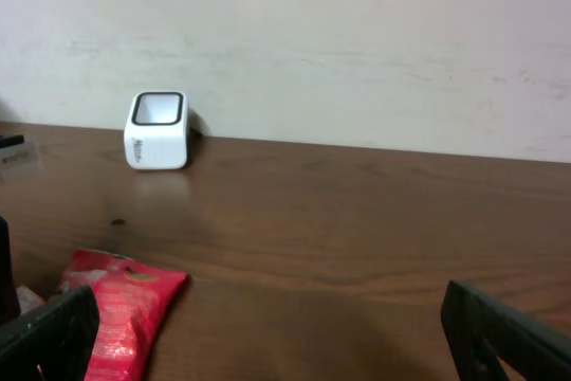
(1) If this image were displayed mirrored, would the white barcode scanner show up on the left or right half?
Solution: right
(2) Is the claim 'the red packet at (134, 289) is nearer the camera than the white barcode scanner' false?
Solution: no
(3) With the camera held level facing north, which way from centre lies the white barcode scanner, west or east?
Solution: west
